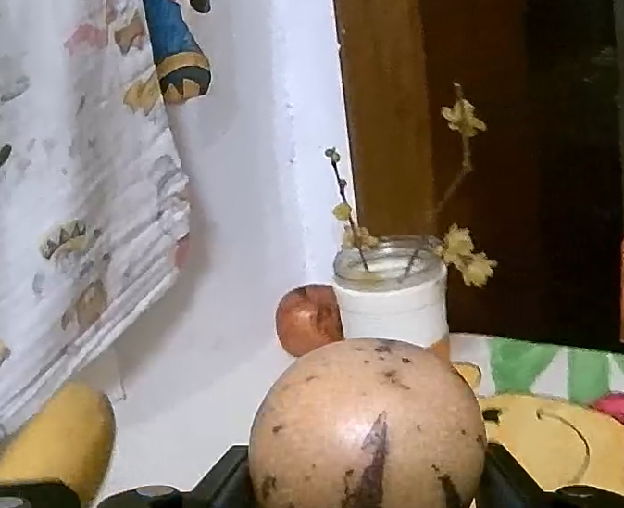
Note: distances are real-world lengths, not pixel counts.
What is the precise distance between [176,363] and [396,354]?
0.458m

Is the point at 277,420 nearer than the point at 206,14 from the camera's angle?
Yes

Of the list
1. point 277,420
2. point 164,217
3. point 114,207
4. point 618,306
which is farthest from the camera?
point 618,306

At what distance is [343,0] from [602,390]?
37.8 centimetres

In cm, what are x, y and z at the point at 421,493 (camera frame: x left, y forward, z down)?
(-1.9, 11.3, 4.2)

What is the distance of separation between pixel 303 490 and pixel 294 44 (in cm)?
54.6

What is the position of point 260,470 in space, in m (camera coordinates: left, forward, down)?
(0.010, 0.124, 0.040)

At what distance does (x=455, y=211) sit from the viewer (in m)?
0.599

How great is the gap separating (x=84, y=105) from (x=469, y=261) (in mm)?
273

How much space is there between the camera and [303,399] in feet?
0.408

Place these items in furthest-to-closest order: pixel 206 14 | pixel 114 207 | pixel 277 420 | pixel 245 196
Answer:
pixel 245 196 > pixel 206 14 > pixel 114 207 > pixel 277 420

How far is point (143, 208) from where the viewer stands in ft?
1.601

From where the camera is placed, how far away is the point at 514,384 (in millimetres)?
501

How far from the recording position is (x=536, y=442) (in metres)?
0.426

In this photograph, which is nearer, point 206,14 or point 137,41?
point 137,41

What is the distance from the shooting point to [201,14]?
54.3 cm

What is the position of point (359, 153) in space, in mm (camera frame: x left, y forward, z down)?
(-41, 595, -88)

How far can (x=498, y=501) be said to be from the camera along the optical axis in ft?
0.370

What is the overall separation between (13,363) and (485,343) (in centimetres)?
37.3

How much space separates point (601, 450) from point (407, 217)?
25.8 cm

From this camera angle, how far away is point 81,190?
1.439 feet

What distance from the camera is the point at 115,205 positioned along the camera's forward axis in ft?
1.530

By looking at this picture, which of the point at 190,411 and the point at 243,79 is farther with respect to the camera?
the point at 243,79
